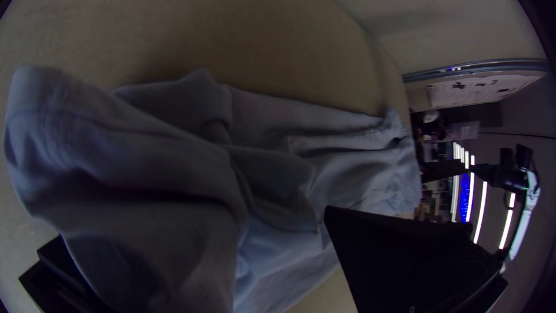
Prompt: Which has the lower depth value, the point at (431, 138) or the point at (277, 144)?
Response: the point at (277, 144)

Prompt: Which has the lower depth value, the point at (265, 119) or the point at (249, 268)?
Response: the point at (249, 268)

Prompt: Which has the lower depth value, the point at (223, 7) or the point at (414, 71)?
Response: the point at (223, 7)

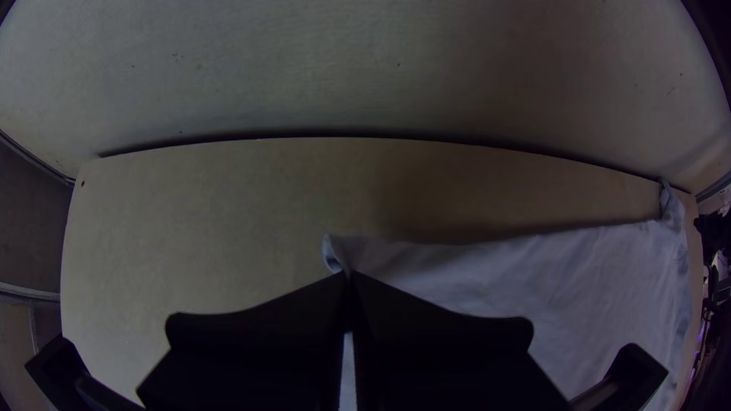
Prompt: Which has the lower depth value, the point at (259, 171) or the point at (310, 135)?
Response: the point at (259, 171)

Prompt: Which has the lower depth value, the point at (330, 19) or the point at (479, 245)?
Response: the point at (330, 19)

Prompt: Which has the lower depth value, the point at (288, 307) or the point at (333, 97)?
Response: the point at (288, 307)

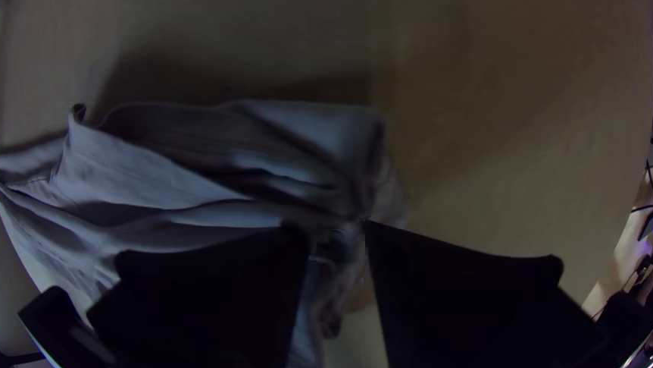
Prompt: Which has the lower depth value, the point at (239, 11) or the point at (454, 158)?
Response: the point at (239, 11)

